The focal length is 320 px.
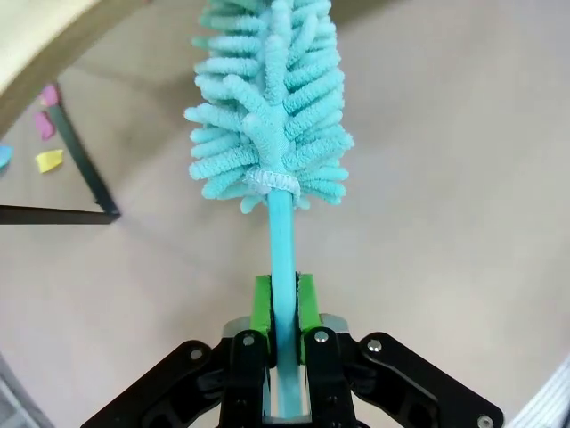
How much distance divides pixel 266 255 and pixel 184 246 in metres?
0.058

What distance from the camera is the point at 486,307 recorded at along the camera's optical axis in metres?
0.236

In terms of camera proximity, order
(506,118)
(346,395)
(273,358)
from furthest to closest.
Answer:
(506,118)
(273,358)
(346,395)

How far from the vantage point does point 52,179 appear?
21.1 cm

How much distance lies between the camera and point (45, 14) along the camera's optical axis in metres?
0.208

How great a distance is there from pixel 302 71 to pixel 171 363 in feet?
0.383

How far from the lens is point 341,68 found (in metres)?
0.228

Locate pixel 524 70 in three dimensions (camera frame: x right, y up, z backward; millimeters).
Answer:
(241, 151, -242)

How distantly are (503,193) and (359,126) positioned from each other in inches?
5.61

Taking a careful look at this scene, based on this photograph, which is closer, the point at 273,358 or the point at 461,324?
the point at 273,358

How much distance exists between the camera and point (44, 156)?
0.210 m

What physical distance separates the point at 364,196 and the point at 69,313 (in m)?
0.250

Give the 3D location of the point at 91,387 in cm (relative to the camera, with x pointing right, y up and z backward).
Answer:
(-16.7, -14.3, -21.3)

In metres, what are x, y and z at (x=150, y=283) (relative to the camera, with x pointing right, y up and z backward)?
(-0.100, -0.047, -0.218)

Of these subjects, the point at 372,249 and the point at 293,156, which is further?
the point at 372,249

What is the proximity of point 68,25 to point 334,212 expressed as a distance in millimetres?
294

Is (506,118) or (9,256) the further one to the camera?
(506,118)

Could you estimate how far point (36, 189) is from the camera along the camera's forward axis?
0.690ft

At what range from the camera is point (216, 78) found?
12.4 cm

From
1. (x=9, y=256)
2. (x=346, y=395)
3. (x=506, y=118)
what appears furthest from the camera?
(x=506, y=118)

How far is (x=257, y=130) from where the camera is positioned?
11.2 cm

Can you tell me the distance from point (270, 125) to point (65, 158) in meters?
0.196

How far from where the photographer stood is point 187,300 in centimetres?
22.0
